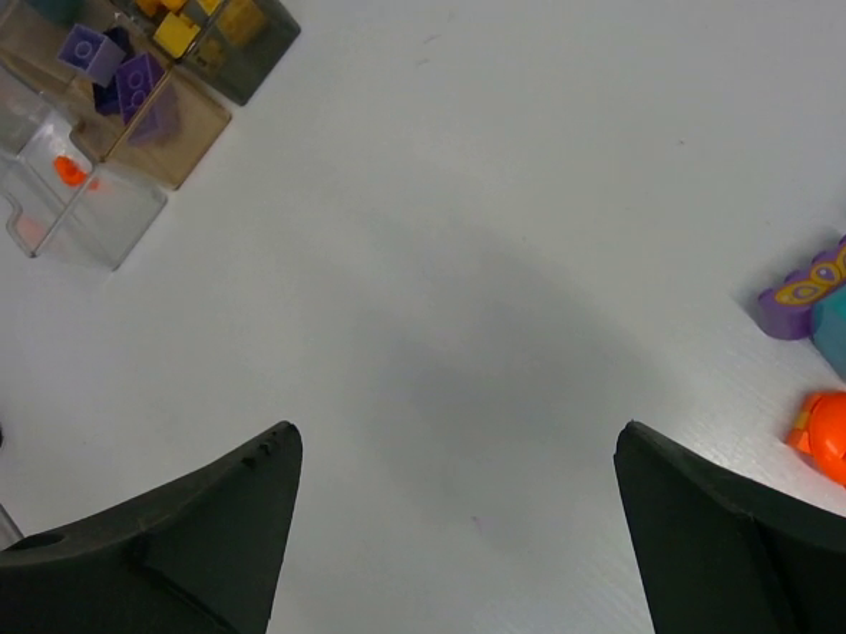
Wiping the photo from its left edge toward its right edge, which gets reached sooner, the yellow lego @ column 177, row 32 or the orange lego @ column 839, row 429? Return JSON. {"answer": "the yellow lego"}
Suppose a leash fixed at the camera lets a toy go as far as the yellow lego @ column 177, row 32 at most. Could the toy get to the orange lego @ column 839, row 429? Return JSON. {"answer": "yes"}
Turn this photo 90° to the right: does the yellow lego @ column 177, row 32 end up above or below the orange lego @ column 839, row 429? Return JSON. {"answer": "above"}
